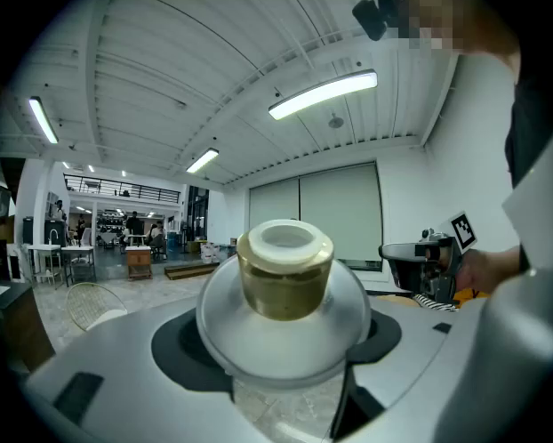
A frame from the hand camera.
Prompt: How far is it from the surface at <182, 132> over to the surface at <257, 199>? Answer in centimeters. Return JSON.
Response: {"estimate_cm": 262.5}

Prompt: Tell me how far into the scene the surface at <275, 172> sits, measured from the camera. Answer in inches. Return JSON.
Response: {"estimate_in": 134.0}

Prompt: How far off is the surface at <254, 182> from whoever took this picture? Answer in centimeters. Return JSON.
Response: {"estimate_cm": 384.4}

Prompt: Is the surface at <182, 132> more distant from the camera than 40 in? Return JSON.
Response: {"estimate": true}

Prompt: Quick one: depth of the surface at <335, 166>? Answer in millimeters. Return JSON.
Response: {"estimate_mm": 2687}

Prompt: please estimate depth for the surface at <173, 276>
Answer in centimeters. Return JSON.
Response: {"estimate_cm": 273.5}

